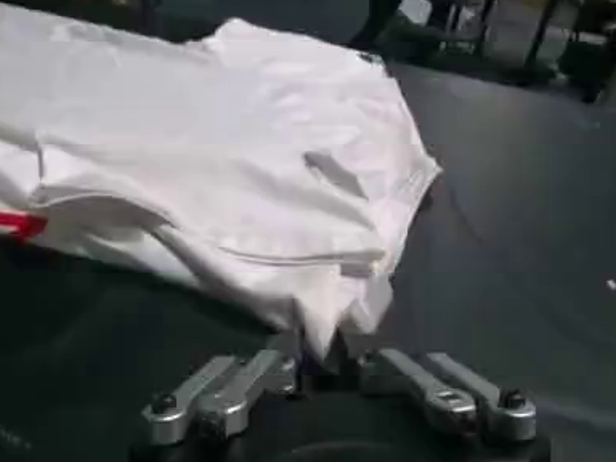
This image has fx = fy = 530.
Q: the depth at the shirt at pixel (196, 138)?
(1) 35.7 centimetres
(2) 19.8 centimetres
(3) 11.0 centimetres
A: 1
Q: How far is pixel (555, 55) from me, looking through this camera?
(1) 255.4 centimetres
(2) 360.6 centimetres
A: 2
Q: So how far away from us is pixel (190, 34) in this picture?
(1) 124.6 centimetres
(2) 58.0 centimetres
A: 2
